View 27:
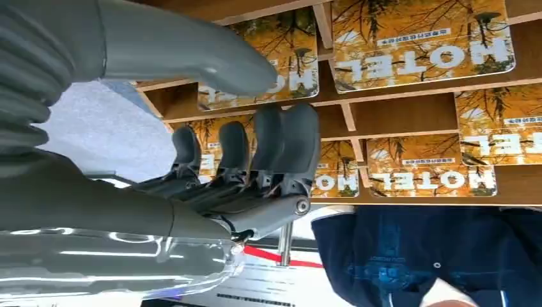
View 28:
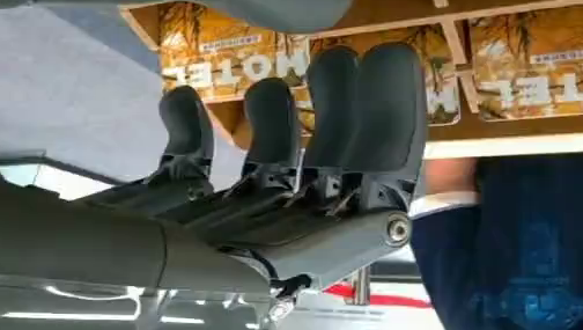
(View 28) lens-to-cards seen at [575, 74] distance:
15.2 cm
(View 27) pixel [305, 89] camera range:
11.4 cm
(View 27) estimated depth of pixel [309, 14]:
12.1 cm
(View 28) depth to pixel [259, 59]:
17.2 cm
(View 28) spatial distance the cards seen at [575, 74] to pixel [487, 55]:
2.9 cm
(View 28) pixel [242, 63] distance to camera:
17.4 cm
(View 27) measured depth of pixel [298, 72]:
11.7 cm
